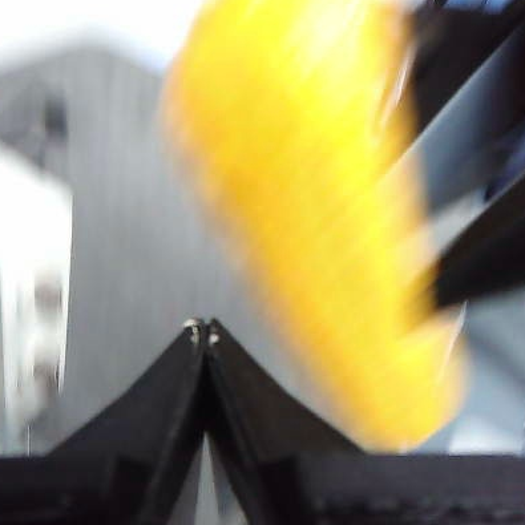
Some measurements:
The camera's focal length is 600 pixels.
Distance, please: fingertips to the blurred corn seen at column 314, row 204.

The blurred corn seen at column 314, row 204 lies roughly 40 millimeters from the fingertips.

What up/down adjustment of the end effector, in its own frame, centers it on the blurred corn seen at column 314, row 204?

The up/down move of the end effector in its own frame that lines it up with the blurred corn seen at column 314, row 204 is 29 millimeters up.

